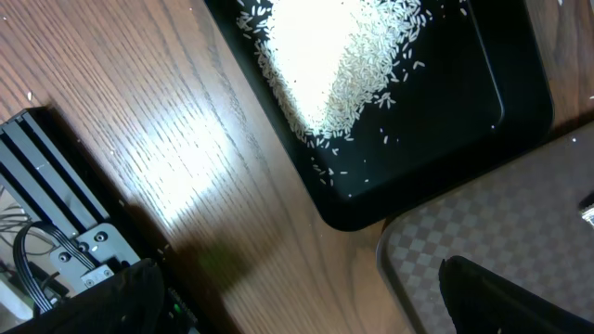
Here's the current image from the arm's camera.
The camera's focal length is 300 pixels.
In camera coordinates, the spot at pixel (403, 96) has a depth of 10 inches.
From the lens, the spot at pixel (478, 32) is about 9 inches away.
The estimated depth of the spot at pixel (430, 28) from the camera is 9 inches.
